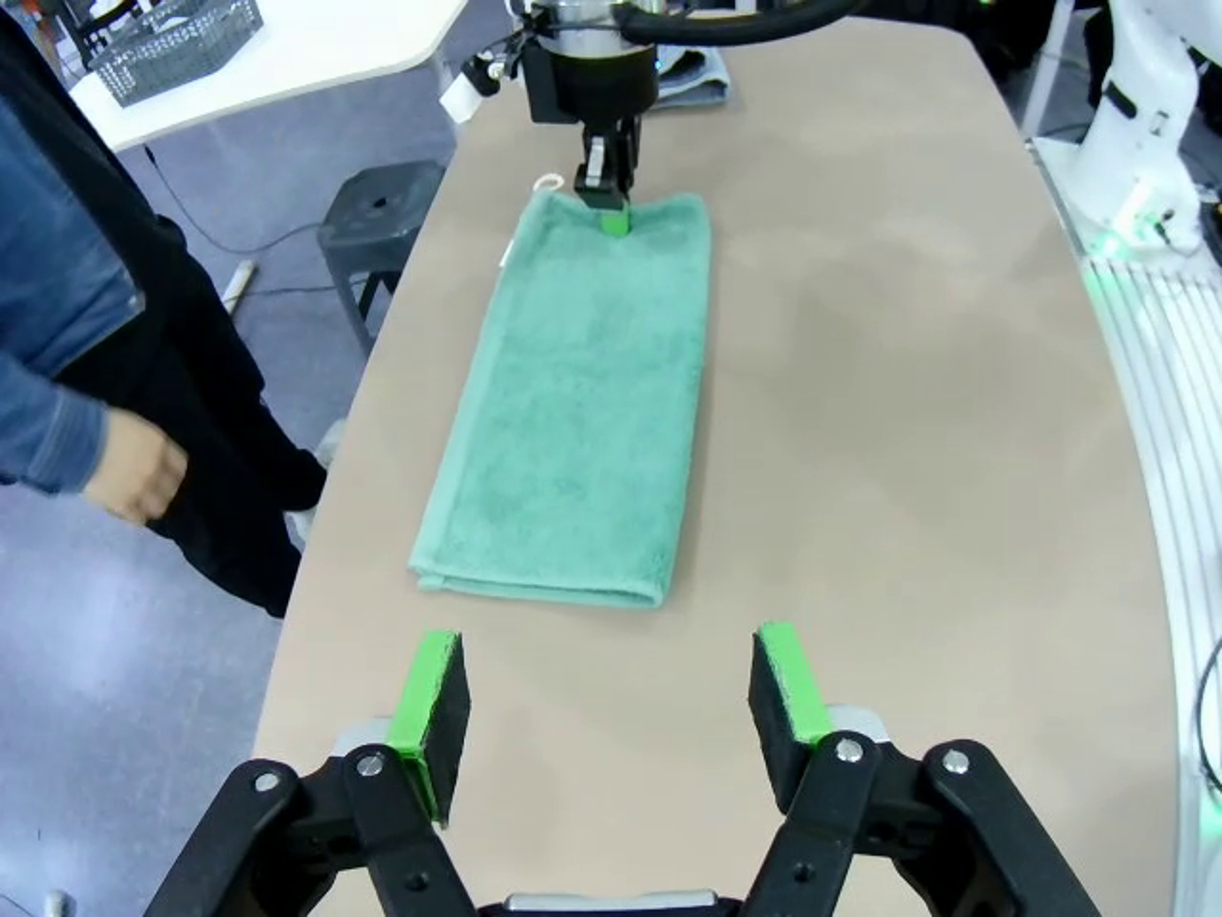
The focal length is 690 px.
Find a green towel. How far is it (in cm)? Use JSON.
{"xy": [562, 478], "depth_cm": 45.4}
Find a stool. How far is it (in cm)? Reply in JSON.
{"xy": [375, 218], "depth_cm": 134.5}
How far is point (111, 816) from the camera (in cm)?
119.6
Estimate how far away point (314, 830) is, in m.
0.09
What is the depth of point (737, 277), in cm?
52.1
